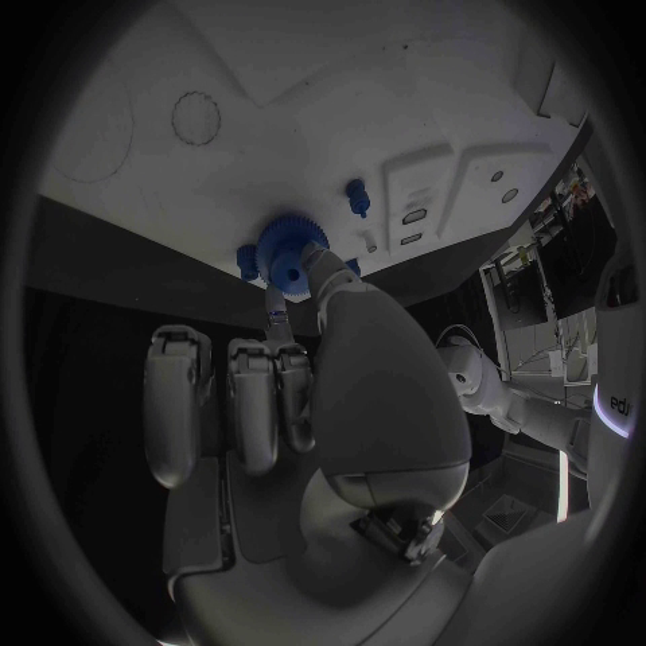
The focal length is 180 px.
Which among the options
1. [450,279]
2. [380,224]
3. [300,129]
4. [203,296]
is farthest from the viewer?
[450,279]

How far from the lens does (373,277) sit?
0.942ft

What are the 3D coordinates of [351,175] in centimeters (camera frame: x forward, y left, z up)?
(10.3, -2.2, 7.8)

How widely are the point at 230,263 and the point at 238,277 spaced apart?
28 mm

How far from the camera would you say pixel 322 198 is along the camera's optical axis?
0.386ft

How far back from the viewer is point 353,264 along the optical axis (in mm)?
209

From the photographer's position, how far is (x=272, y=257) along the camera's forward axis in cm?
13.1

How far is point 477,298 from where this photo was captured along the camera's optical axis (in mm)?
1040

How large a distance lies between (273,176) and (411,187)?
9.6cm

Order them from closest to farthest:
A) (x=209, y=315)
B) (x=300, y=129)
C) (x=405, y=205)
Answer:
1. (x=300, y=129)
2. (x=405, y=205)
3. (x=209, y=315)

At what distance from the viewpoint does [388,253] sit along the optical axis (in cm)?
21.7

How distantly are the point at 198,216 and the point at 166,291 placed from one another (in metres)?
0.121

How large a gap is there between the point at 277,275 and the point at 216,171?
2.89 inches

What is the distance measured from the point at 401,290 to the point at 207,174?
41.0cm

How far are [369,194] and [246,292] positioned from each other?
0.584ft

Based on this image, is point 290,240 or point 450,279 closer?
point 290,240

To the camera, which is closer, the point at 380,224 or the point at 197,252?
the point at 197,252

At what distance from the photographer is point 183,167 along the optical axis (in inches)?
2.57

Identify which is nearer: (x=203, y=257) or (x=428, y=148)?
(x=428, y=148)

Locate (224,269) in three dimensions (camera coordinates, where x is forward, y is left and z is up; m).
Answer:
(0.163, 0.095, 0.042)

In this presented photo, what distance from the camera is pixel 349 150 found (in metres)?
0.086

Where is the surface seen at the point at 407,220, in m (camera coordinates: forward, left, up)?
(0.143, -0.081, 0.075)

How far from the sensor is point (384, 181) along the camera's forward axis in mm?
107
